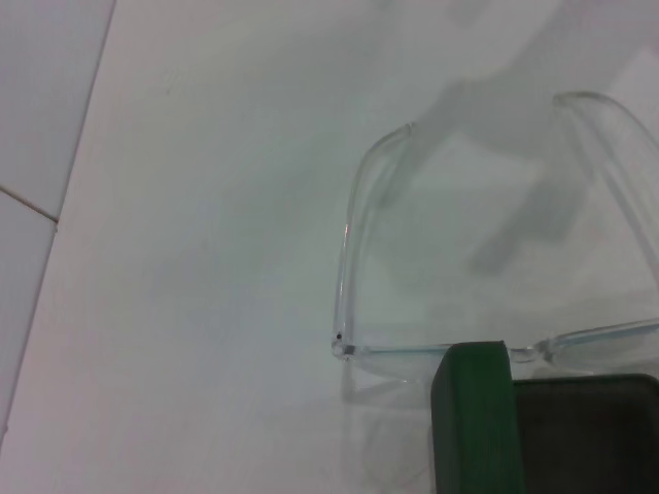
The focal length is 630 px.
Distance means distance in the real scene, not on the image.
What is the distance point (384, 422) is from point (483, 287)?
0.088 meters

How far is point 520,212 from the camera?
0.341 m

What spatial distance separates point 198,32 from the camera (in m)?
0.520

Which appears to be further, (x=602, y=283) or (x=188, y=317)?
(x=188, y=317)

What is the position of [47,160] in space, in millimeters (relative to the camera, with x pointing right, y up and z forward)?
(-204, 67, 470)

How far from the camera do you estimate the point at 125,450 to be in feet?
1.268

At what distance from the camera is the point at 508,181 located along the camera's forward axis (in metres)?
0.350

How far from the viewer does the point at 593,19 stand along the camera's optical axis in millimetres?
369

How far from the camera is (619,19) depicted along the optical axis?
362 millimetres

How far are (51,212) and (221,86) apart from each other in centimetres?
15.9

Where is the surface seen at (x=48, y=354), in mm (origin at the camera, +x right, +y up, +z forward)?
(-188, -72, 436)

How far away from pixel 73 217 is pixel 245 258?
16.4cm

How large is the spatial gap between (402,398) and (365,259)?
85 millimetres

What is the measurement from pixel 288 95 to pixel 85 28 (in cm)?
19.0

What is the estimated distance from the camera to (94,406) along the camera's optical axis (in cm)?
40.9

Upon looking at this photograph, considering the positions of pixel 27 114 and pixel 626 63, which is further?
pixel 27 114

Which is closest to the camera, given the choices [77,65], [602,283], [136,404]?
[602,283]

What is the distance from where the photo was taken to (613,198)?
325mm

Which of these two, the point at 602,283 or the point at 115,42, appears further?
the point at 115,42

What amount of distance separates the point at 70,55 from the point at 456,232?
0.337 metres

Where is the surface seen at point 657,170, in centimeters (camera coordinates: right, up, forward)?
(17.0, 4.1, 32.2)

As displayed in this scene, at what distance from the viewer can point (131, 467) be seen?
379 mm

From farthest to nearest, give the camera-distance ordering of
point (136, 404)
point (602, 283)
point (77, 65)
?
1. point (77, 65)
2. point (136, 404)
3. point (602, 283)
